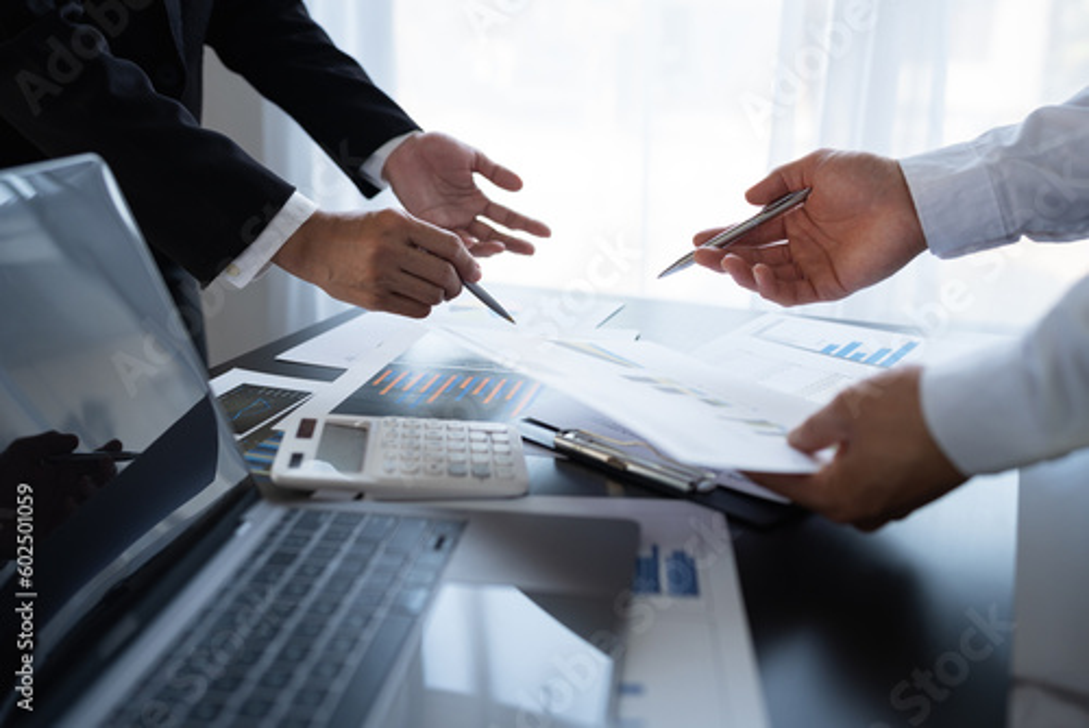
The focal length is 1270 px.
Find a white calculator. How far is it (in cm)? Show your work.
Position in the image: (404, 456)
Edge pixels: (277, 452), (523, 460)
Size in pixels = √((523 − 277)² + (460 − 452)²) = 246 px
True size ≈ 16.4 cm
Depth = focal length × true size ÷ size in pixels = 1270 × 16.4 ÷ 246 = 84.7 cm
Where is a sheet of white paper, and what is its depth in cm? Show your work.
Position in the image: (661, 399)
Edge pixels: (447, 330), (817, 460)
Size in pixels = √((817 − 447)² + (460 − 330)²) = 392 px
True size ≈ 25.7 cm
Depth = focal length × true size ÷ size in pixels = 1270 × 25.7 ÷ 392 = 83.3 cm
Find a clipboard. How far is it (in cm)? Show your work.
Position in the image: (656, 474)
Edge pixels: (519, 426), (793, 517)
Size in pixels = √((793 − 519)² + (517 − 426)²) = 289 px
True size ≈ 19.1 cm
Depth = focal length × true size ÷ size in pixels = 1270 × 19.1 ÷ 289 = 83.9 cm
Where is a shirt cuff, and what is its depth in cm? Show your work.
Position in the image: (955, 201)
Edge pixels: (931, 153), (981, 249)
Size in pixels = √((981 − 931)² + (249 − 153)²) = 108 px
True size ≈ 8.9 cm
Depth = focal length × true size ÷ size in pixels = 1270 × 8.9 ÷ 108 = 104.7 cm
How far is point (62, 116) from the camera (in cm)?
96.8
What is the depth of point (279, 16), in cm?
129.4
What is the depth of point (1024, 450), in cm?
75.6
